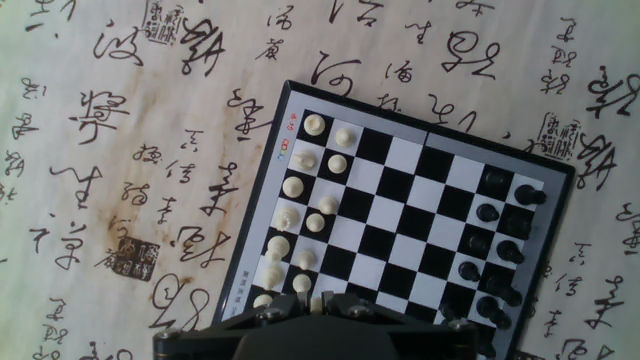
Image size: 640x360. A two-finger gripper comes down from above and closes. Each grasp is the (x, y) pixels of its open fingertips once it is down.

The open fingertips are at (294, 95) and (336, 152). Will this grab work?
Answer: Yes

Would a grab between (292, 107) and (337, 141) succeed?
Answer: Yes

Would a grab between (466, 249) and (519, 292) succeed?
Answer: No

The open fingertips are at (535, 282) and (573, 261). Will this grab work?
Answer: No

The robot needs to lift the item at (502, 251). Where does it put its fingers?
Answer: [[493, 236], [524, 264]]

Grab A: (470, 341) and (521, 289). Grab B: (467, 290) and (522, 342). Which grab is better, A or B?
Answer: B

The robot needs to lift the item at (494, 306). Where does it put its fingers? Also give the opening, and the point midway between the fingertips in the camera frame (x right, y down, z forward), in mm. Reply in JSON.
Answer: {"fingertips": [[469, 291], [522, 339]], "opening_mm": 52, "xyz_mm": [123, 100, 324]}

